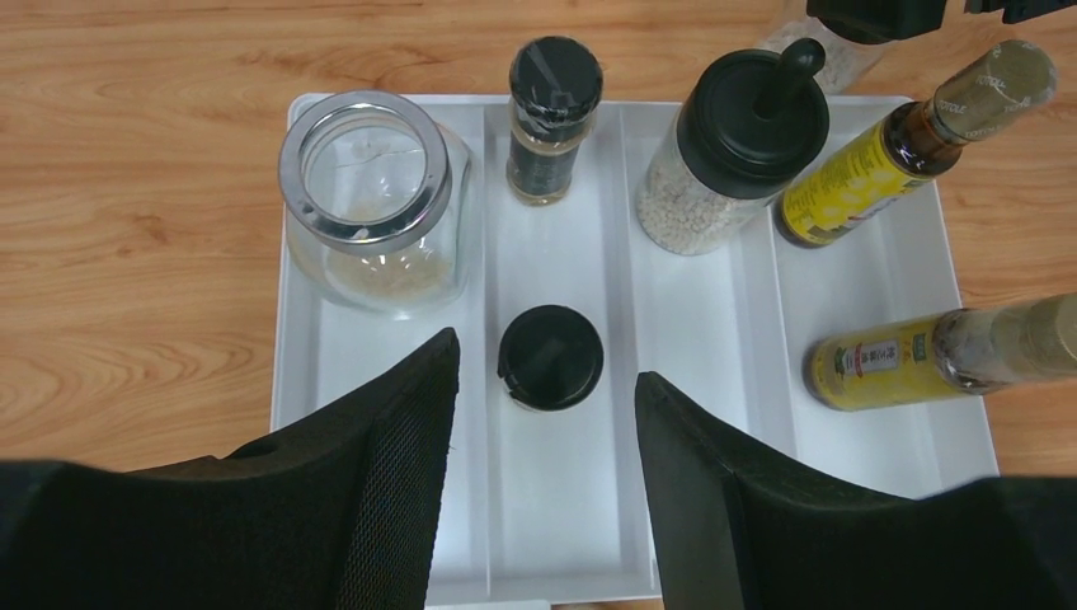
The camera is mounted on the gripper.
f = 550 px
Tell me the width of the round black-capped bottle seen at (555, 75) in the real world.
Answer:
~1.5 inches
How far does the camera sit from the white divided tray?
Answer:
~13.0 inches
